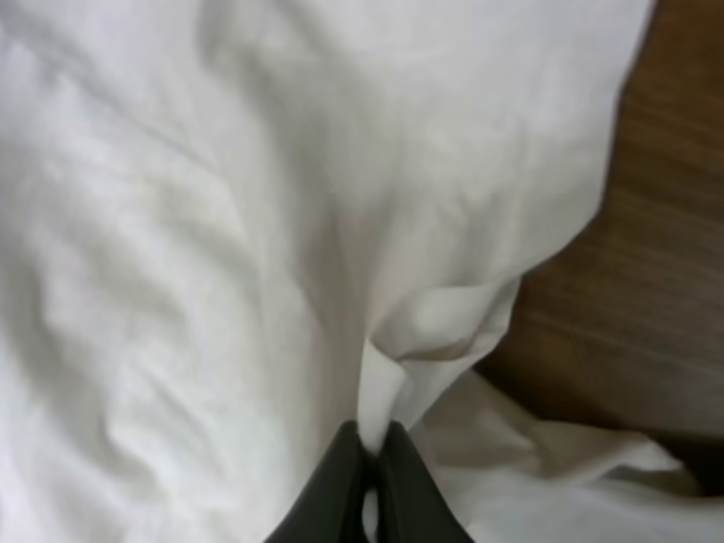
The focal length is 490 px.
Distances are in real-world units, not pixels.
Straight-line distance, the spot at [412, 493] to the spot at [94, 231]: 13.7cm.
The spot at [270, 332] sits 16.0cm from the camera.
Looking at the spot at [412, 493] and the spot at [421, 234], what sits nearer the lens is the spot at [412, 493].
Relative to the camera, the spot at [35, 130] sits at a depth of 15.3cm.
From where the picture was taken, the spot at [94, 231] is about 15.8cm away.
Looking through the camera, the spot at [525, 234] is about 14.6cm away.
